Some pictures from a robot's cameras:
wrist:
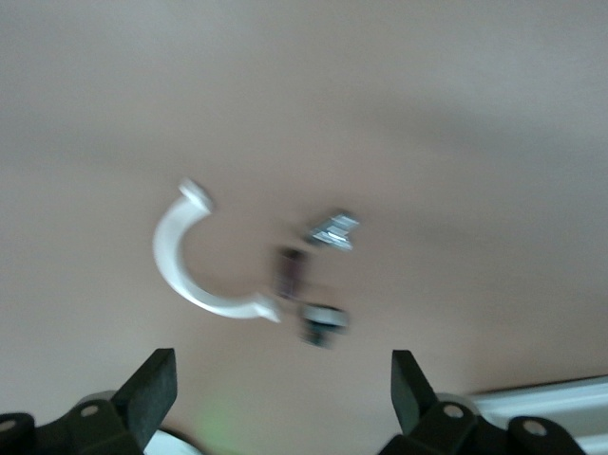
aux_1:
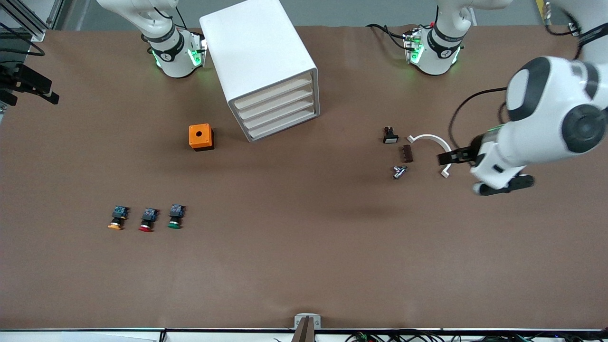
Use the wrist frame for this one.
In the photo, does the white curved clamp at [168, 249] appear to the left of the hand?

Yes.

